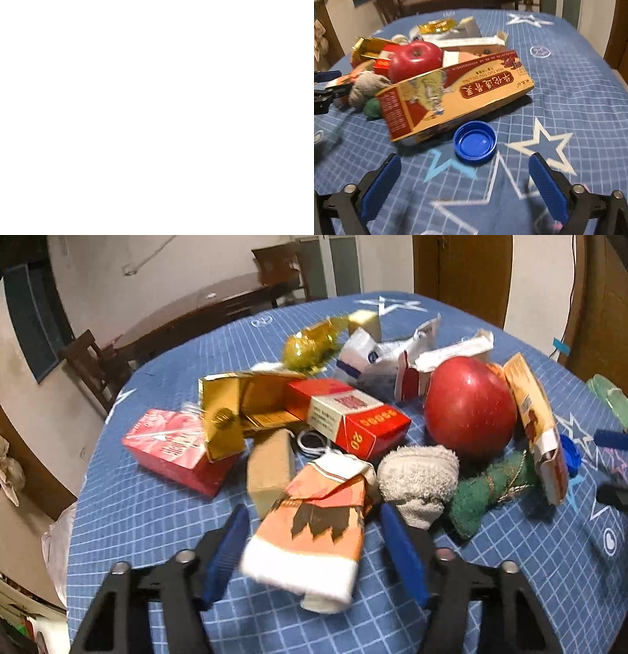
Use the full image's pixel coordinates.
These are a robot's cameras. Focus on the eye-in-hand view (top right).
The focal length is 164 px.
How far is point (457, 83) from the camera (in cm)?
16.6
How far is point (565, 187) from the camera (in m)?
0.068
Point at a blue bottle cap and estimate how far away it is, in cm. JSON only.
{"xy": [475, 141], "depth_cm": 16.3}
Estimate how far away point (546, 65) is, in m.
0.251
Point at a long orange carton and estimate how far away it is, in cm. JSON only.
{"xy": [454, 100], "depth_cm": 16.2}
